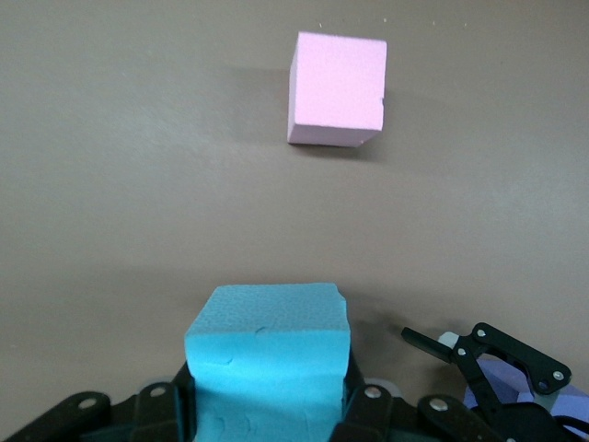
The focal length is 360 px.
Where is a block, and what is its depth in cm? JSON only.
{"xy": [336, 91], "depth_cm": 23.0}
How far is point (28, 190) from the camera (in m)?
0.271
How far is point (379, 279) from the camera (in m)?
0.303
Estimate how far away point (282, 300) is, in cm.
14.6
